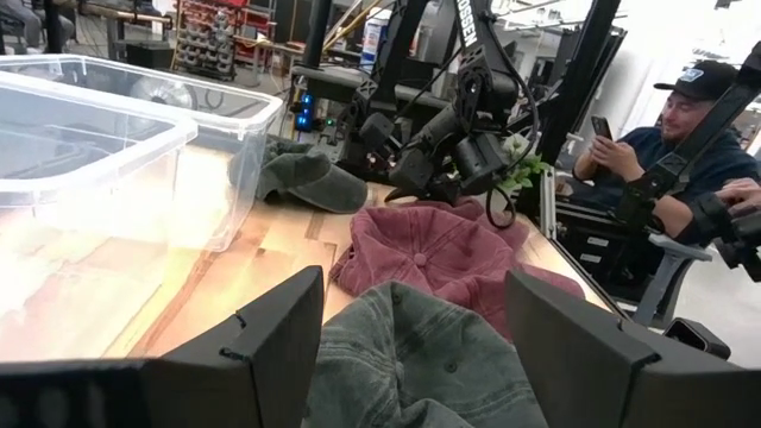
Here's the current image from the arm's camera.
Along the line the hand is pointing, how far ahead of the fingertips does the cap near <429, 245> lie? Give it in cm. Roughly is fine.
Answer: approximately 35 centimeters
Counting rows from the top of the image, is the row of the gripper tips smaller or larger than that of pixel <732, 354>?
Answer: smaller
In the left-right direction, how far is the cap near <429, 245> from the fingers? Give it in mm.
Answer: right 46 millimeters
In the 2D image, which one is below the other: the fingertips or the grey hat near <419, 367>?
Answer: the grey hat near <419, 367>
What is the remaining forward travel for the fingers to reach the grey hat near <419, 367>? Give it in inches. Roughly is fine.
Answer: approximately 5 inches
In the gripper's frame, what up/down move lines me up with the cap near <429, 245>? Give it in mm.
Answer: down 144 millimeters
